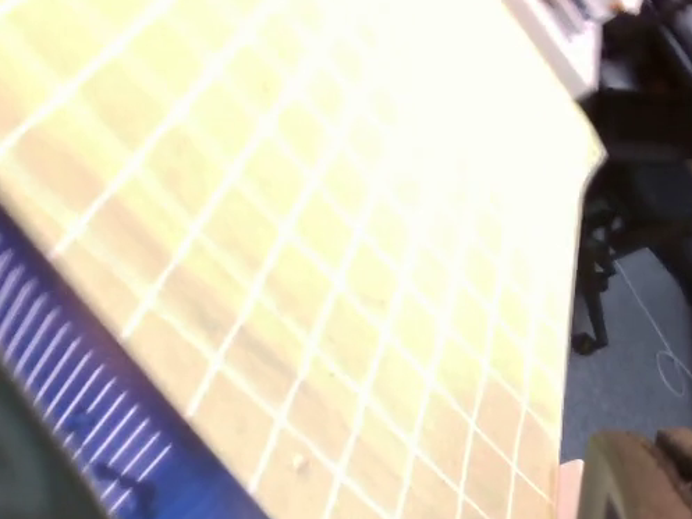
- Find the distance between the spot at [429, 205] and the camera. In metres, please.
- Maybe 0.593 m.
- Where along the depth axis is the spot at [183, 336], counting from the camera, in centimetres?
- It's about 36.9 cm away.
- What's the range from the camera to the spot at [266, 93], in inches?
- I'd say 19.8 in.
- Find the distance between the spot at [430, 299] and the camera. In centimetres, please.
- Depth: 53.8 cm.
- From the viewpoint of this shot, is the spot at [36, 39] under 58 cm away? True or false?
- True
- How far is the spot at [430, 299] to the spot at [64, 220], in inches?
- 10.2 in
